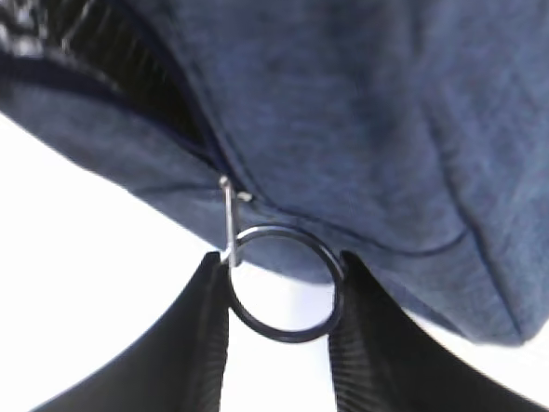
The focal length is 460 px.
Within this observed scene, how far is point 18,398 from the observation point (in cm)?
28.2

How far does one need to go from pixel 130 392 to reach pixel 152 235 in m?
0.219

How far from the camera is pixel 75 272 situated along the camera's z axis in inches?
11.74

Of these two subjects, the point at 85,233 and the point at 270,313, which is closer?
the point at 270,313

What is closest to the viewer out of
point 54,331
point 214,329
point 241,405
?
point 214,329

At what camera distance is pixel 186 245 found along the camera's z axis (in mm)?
260

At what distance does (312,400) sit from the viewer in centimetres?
19.5

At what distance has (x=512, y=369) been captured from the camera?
0.538ft

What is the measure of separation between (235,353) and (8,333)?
178 mm

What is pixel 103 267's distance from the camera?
0.287m

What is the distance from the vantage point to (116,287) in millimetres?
276

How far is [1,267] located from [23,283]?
0.108ft

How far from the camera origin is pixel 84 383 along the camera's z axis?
0.066m

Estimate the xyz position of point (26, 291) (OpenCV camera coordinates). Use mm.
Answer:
(-166, 57, 315)

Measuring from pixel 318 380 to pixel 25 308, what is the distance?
214 mm

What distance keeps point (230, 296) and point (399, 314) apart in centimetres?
3.7

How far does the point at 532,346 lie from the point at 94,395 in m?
0.155

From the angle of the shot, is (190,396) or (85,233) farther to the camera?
(85,233)

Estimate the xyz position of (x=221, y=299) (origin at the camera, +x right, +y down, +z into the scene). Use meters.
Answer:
(-0.011, 0.019, 0.094)

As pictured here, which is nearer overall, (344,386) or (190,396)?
(190,396)

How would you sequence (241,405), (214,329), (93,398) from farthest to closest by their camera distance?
(241,405)
(214,329)
(93,398)

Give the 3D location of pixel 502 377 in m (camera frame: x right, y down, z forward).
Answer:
(0.081, 0.061, 0.165)

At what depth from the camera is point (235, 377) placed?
0.217m
